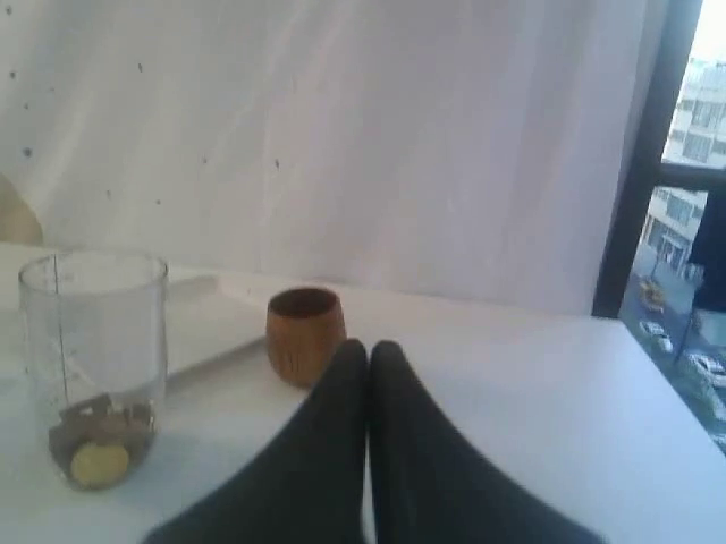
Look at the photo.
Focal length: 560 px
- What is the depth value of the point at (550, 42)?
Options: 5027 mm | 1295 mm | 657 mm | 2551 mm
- 657 mm
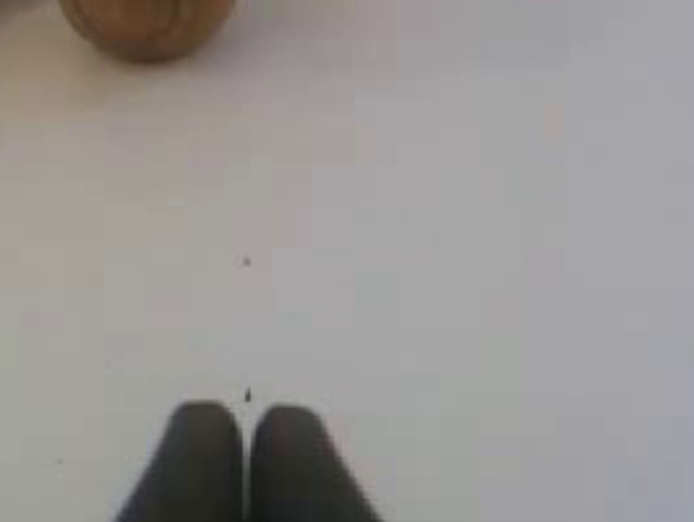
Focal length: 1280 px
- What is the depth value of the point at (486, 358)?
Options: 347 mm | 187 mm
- 347 mm
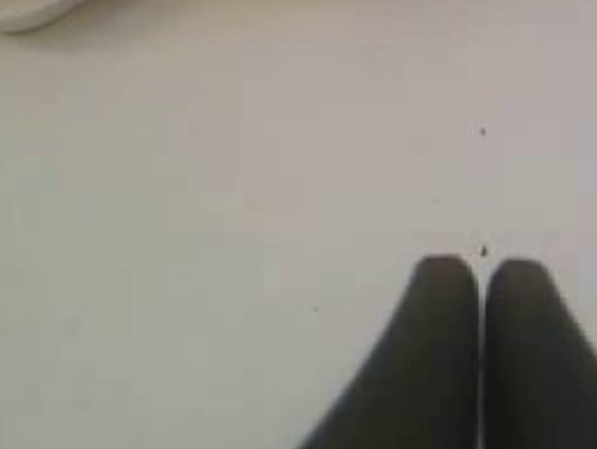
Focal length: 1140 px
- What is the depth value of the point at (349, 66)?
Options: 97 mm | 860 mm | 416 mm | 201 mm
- 416 mm
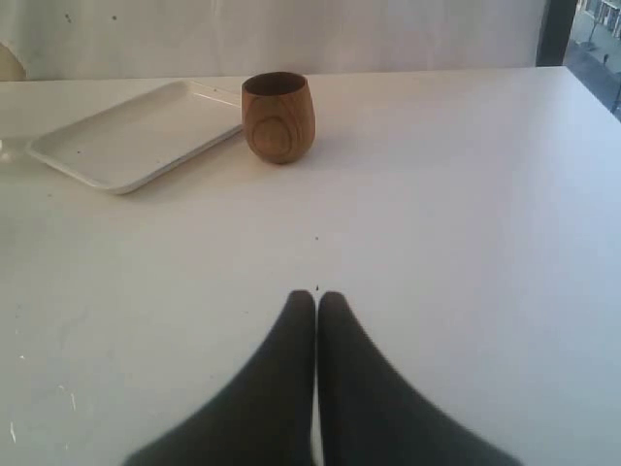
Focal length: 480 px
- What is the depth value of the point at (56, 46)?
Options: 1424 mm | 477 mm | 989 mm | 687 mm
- 687 mm
